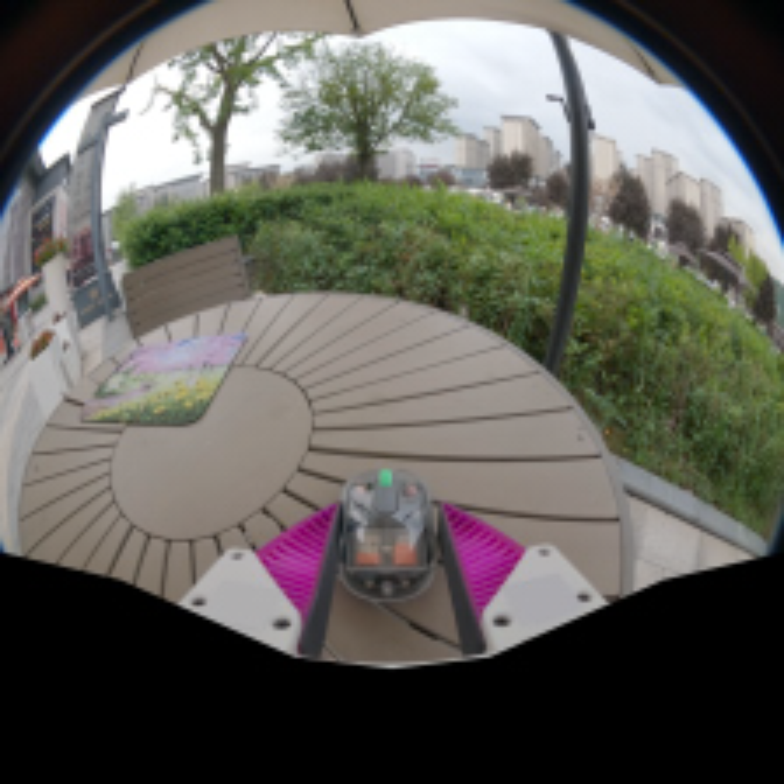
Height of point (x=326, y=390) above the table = 0.0 inches
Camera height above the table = 8.0 inches
